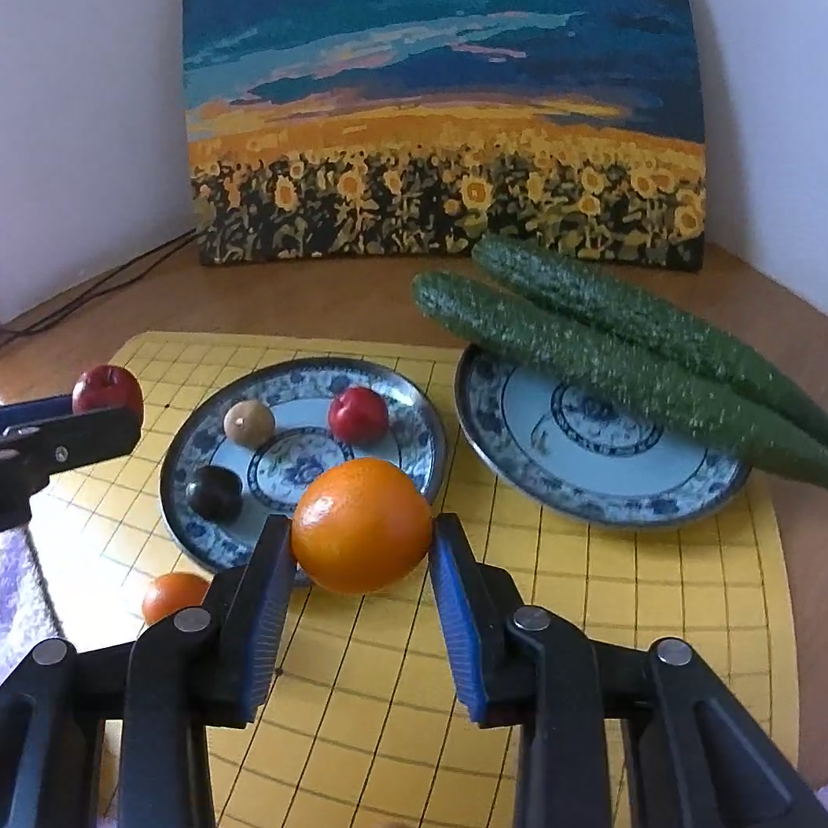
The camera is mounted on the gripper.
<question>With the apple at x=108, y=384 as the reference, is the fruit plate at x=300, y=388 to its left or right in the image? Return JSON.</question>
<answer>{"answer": "right"}</answer>
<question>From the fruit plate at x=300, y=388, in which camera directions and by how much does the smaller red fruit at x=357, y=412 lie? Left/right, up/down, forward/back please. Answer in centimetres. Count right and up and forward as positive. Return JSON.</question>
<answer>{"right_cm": 3, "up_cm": -1, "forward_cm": -5}</answer>
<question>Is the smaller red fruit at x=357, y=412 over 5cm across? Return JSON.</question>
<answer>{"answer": false}</answer>
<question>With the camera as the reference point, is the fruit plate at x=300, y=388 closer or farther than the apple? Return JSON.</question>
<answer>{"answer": "farther"}</answer>
